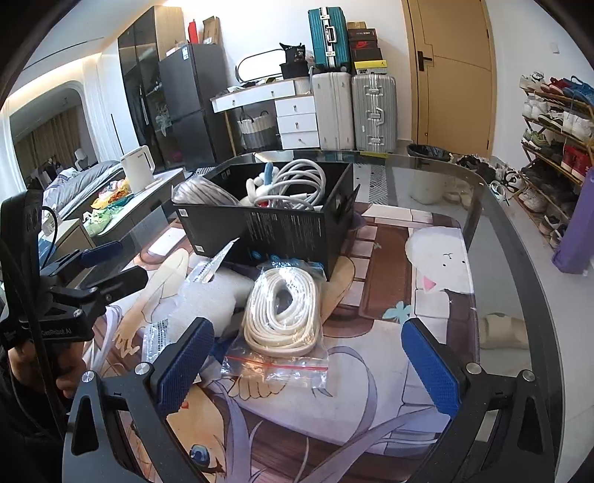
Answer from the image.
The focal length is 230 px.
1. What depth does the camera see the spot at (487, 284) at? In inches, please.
7.2in
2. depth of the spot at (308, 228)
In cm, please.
18.0cm
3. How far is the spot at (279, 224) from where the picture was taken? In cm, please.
18.8cm
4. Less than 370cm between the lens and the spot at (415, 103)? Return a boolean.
true
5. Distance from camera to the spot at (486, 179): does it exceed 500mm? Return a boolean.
true
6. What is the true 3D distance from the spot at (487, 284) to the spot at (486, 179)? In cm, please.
172.2cm
